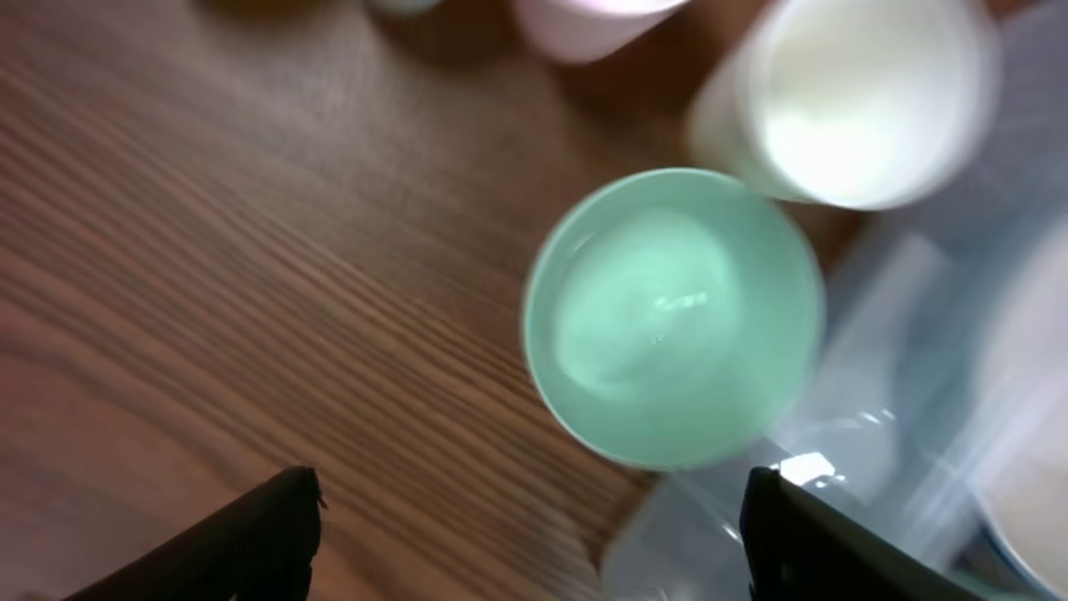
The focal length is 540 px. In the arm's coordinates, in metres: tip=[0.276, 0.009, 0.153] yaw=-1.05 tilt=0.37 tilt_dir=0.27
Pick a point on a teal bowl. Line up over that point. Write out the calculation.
Teal bowl: pixel (673, 303)
Spot straight below the gripper: (501, 338)
Error right in the picture ≈ 0.081 m
Error up in the picture ≈ 0.017 m
Picture right, in the arm's axes = (cos(yaw), sin(yaw)) = (cos(-1.05), sin(-1.05)) = (0.498, -0.867)
Picture up, in the arm's axes = (-sin(yaw), cos(yaw)) = (0.867, 0.498)
Move = error right · picture right + error up · picture up = 0.081 · (0.498, -0.867) + 0.017 · (0.867, 0.498) = (0.055, -0.062) m
New position = tip + move = (0.276, 0.009) + (0.055, -0.062) = (0.331, -0.053) m
Length of the move = √(0.055² + (-0.062)²) = 0.083 m
Lined up already (within 0.02 m)? 0.083 ≥ 0.02, so no
